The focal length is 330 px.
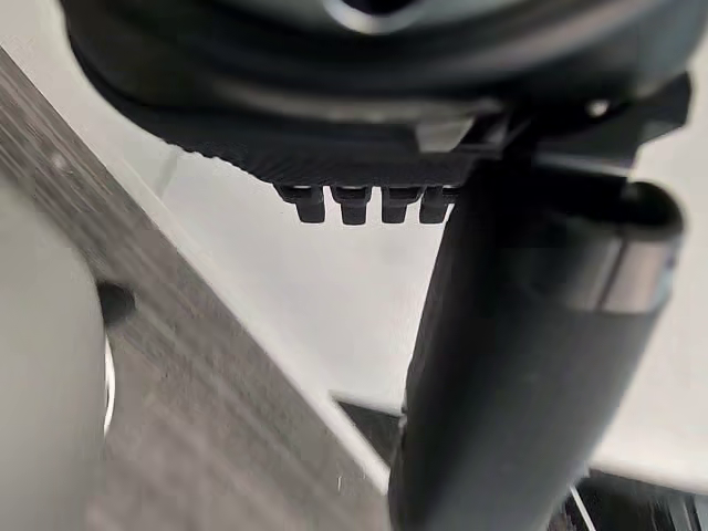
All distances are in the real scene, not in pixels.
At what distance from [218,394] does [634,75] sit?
71.4cm

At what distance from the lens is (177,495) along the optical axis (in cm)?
57.3

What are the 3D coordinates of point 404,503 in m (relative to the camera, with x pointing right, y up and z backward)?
(0.008, -0.050, -0.074)

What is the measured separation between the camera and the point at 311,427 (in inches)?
29.81

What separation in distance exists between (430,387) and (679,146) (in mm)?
159

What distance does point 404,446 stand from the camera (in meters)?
0.073

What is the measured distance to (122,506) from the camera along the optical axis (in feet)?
1.716

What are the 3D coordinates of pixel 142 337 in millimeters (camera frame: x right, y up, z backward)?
(-385, -95, -559)

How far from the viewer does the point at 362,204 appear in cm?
13.9

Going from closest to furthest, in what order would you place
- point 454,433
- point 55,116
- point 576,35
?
point 576,35
point 454,433
point 55,116

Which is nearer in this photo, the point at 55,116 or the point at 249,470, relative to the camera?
the point at 55,116

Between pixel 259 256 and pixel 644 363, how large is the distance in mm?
402

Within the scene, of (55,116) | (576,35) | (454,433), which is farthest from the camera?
(55,116)

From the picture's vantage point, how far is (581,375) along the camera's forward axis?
0.050 metres

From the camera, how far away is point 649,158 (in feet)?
0.473

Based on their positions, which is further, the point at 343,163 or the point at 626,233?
the point at 343,163

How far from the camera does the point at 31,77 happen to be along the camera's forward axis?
1.559 ft

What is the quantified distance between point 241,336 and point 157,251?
0.220m

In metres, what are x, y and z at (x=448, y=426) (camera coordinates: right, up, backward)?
(0.014, -0.026, -0.060)

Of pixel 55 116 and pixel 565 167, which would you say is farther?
pixel 55 116

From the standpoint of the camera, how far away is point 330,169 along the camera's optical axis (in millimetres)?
66
